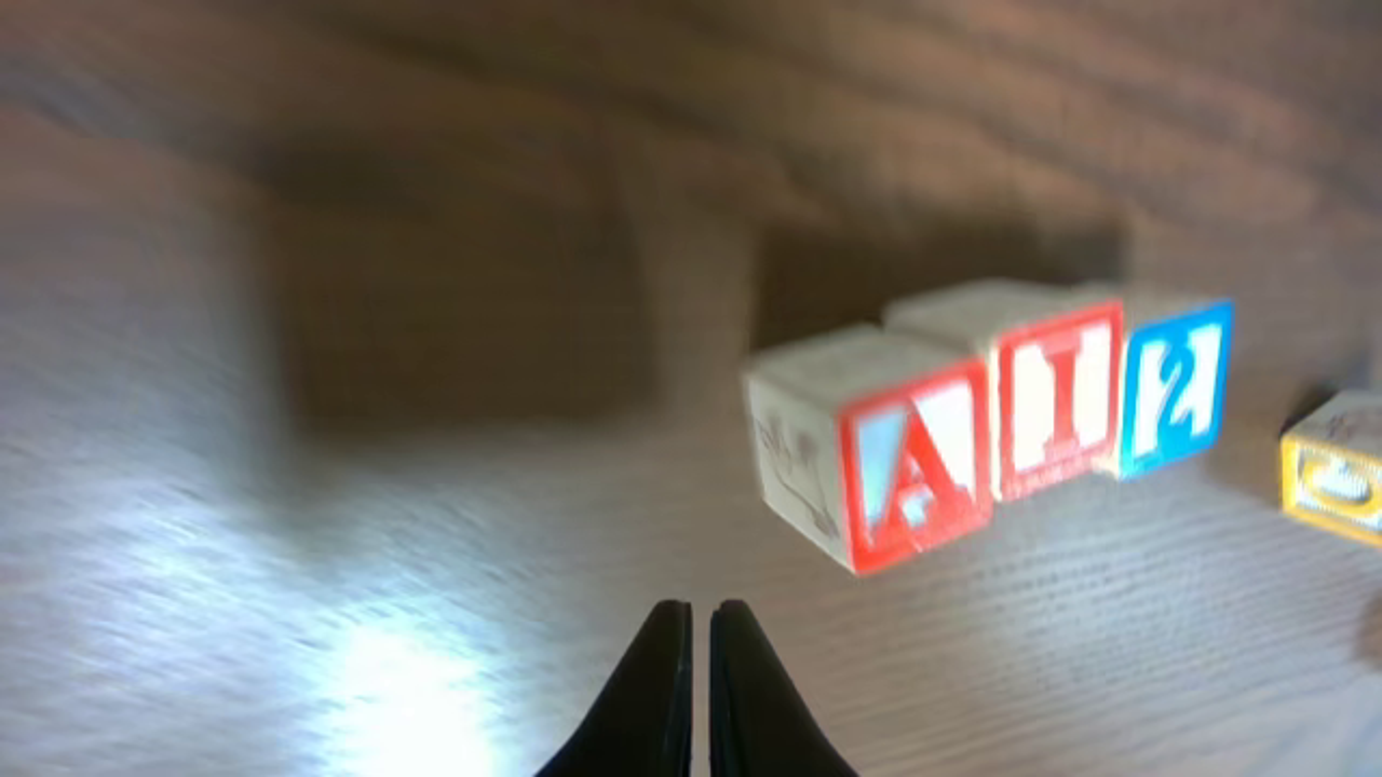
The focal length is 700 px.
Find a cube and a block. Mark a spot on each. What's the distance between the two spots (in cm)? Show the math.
Cube: at (1331, 443), depth ≈ 19.5 cm
Block: at (866, 398), depth ≈ 10.5 cm
Offset across the image ≈ 15.4 cm
Depth offset = 19.5 - 10.5 = 9.0 cm
Distance = √(offset across the image² + depth offset²) = √(15.4² + 9.0²) = 17.8 cm
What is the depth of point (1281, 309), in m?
0.192
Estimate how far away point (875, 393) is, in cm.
10.6
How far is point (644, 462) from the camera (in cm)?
12.7
